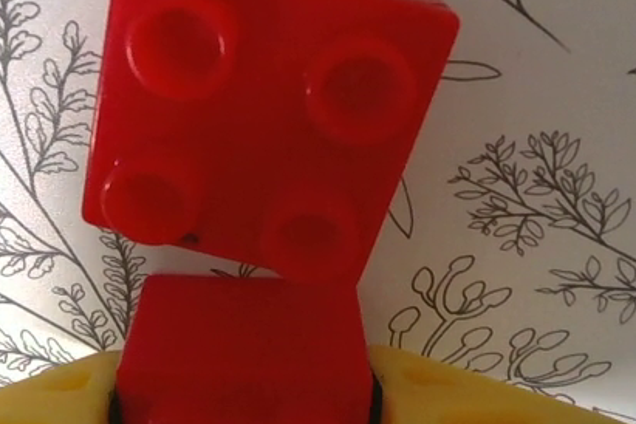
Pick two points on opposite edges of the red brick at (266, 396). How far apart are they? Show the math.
Physical size ≈ 3.2 cm
Edge pixels: (118, 396), (370, 396)
Size in the image = 370 - 118 = 252 px
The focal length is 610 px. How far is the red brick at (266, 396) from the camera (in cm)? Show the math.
Depth = focal length · physical size / size in the image = 610 · 3.2 / 252 = 7.7 cm
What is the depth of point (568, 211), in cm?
8.2
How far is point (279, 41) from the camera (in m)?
0.05
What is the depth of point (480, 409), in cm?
7.1
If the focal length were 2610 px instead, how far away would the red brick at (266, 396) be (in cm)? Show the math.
Depth = focal length · physical size / size in the image = 2610 · 3.2 / 252 = 33.1 cm
